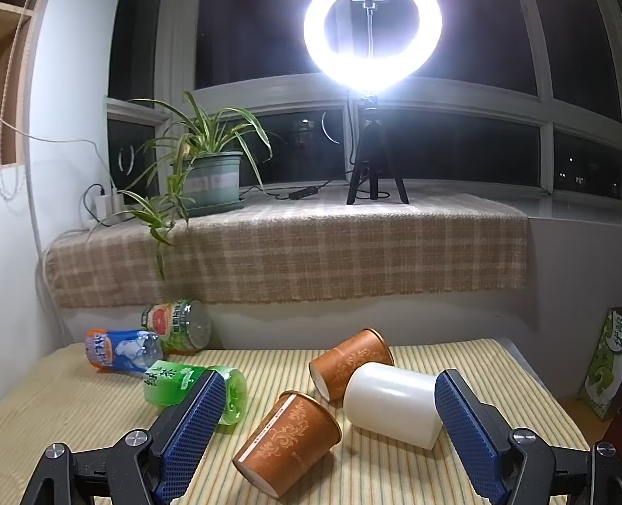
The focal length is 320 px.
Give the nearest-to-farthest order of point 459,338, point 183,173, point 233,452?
point 233,452 < point 183,173 < point 459,338

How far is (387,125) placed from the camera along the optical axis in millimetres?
1124

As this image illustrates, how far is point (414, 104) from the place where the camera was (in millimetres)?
1086

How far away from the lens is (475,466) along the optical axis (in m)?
0.07

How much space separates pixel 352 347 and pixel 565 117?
58.62 inches

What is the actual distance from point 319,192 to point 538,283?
0.53m

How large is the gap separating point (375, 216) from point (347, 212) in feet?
0.14

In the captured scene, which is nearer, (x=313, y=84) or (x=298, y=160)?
(x=313, y=84)

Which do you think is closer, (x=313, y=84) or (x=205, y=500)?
(x=205, y=500)

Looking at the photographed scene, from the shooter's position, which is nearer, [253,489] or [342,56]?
[253,489]

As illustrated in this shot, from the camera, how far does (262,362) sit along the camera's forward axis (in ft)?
1.40

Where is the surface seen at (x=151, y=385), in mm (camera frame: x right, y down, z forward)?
(-187, 146, 306)

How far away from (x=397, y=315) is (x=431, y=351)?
3.24 inches

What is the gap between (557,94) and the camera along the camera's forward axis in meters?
0.99

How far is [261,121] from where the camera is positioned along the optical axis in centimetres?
116.9

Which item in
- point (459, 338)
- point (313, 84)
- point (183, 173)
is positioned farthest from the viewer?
point (313, 84)

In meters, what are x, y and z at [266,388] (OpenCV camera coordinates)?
(-0.058, 0.170, 0.370)

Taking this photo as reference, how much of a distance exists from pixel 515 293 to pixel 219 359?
1.641ft

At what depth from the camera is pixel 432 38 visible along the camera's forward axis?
1.341ft

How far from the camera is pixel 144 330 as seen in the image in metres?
0.44

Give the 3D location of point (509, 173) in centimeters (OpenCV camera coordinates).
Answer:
(83.9, -36.5, 113.4)

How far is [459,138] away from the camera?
1121mm

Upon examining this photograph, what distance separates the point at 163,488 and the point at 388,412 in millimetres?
238
